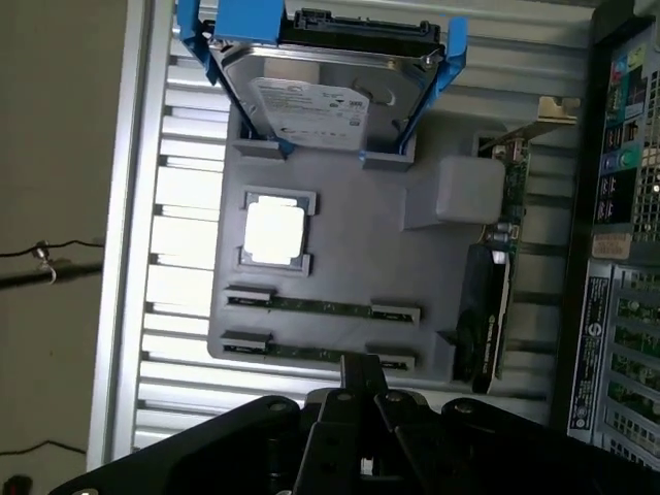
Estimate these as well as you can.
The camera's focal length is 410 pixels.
**Question:** How far from the camera would you say point column 389, row 182 is (centimeters)?
**Answer:** Point column 389, row 182 appears at a camera distance of 31.6 cm.

**Question:** How distant is point column 356, row 282 from the processor at column 272, row 232 (centimeters)?
**Answer:** The real-world distance between the processor at column 272, row 232 and point column 356, row 282 is approximately 7.5 cm.

**Question:** depth from camera for the upright green expansion card at column 495, row 277
Answer in centimeters.
**Answer:** From the viewpoint of this photo, the upright green expansion card at column 495, row 277 is 24.5 cm away.

**Question:** How much extra depth does the grey holder tray at column 414, row 258 have over point column 342, row 419 (centimeters)?
**Answer:** The camera's distance to the grey holder tray at column 414, row 258 is greater than its distance to point column 342, row 419 by 22.0 cm.

**Question:** depth from camera for the blue bracket at column 249, row 21
Answer in centimeters.
**Answer:** The camera sees the blue bracket at column 249, row 21 at a depth of 16.1 cm.

**Question:** Hey, which is nearer the camera, point column 232, row 389 or point column 417, row 462?
**Answer:** For point column 232, row 389 versus point column 417, row 462, closer to the camera is point column 417, row 462.

**Question:** Looking from the camera, how much further away is the processor at column 272, row 232 than point column 438, row 73 (centimeters)?
**Answer:** The camera's distance to the processor at column 272, row 232 is greater than its distance to point column 438, row 73 by 12.3 cm.

**Question:** At what distance from the camera does point column 356, row 282 appear (centimeters)?
**Answer:** From where the picture was taken, point column 356, row 282 is about 31.7 cm away.

